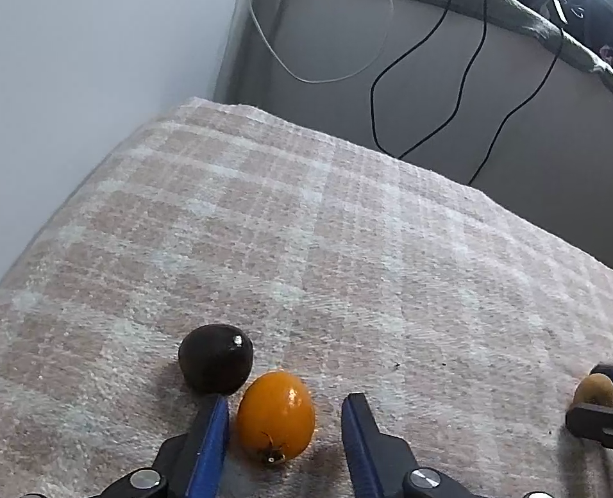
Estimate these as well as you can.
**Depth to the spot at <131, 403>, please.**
108 millimeters

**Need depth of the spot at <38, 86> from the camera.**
132 millimeters

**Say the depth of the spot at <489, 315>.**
194 millimeters

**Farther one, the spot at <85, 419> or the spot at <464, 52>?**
the spot at <464, 52>

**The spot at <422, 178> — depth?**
282 millimeters

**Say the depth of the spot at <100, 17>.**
157 millimeters

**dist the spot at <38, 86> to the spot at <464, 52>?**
486 millimeters

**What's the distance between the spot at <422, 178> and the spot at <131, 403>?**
245 millimeters

